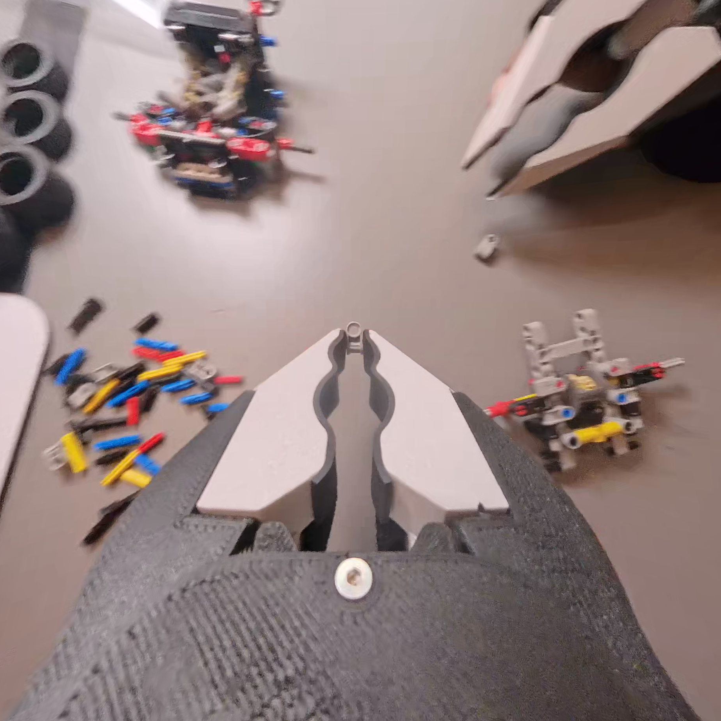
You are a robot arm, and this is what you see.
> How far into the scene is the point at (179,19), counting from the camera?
approximately 18 centimeters
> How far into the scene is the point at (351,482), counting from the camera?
approximately 19 centimeters
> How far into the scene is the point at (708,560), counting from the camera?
approximately 18 centimeters
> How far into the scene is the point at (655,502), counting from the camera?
approximately 19 centimeters
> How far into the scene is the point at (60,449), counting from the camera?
approximately 18 centimeters
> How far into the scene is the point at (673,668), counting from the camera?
approximately 17 centimeters
